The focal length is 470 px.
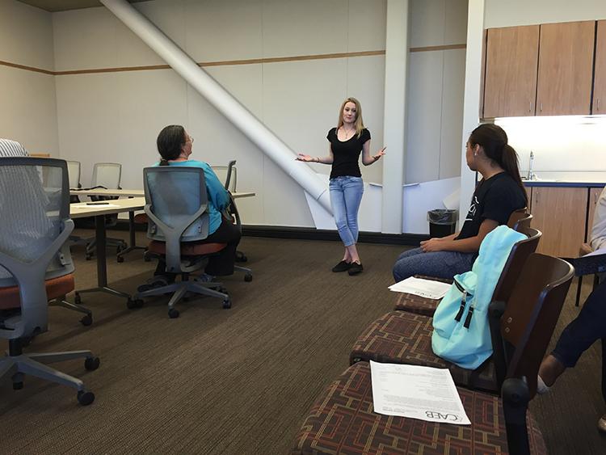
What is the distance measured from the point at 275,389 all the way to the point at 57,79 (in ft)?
24.2

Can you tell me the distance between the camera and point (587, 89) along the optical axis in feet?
14.5

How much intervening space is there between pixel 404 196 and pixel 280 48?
260cm

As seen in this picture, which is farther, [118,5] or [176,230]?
[118,5]

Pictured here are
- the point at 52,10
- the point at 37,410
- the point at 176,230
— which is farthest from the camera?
the point at 52,10

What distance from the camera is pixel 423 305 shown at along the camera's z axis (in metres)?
1.98

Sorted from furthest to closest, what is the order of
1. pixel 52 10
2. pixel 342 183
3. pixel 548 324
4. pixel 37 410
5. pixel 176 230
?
pixel 52 10 → pixel 342 183 → pixel 176 230 → pixel 37 410 → pixel 548 324

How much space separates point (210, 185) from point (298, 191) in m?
3.35

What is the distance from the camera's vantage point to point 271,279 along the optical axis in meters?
4.27

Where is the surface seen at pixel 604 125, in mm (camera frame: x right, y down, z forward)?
(3065, -1034, 4820)

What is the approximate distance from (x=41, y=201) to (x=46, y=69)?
6.73 metres

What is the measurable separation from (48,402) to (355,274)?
9.31ft

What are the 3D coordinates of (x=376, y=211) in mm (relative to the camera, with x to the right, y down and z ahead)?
(972, -212, 6238)

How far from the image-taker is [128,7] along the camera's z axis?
666 centimetres

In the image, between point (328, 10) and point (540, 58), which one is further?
point (328, 10)

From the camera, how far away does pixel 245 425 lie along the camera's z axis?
195cm

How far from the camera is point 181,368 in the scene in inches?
97.4

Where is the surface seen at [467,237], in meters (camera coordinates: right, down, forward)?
(0.85, 0.05, 2.46)

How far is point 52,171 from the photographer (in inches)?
80.4

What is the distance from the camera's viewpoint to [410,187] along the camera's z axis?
19.9 feet

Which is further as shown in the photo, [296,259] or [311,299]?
[296,259]

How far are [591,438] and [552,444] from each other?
0.18 meters

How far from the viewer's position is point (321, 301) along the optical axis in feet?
11.9
